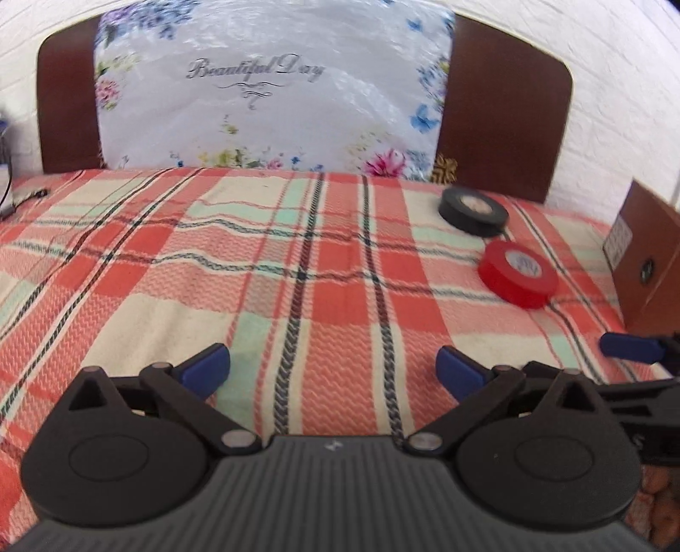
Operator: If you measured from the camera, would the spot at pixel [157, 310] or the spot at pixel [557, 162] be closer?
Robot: the spot at pixel [157, 310]
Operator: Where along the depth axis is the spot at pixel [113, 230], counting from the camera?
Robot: 222 millimetres
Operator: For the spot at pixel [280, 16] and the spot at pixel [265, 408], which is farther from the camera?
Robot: the spot at pixel [280, 16]
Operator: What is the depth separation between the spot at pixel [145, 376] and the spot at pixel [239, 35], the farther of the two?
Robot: 206 millimetres
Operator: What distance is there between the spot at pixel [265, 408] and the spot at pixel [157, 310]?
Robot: 89 millimetres
